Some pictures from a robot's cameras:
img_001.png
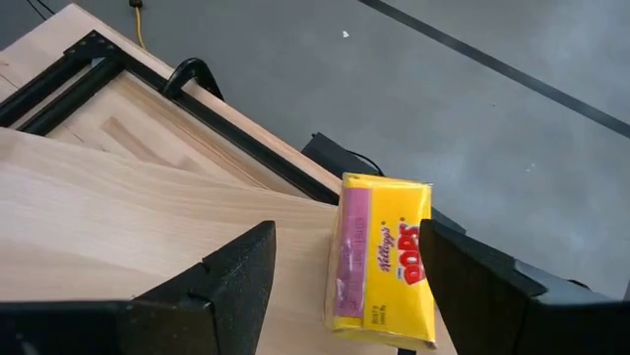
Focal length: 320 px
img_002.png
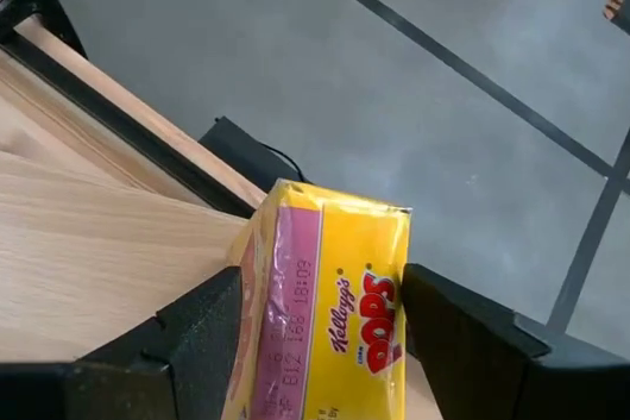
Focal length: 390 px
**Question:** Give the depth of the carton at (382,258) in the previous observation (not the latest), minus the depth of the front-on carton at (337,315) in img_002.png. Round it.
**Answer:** 3cm

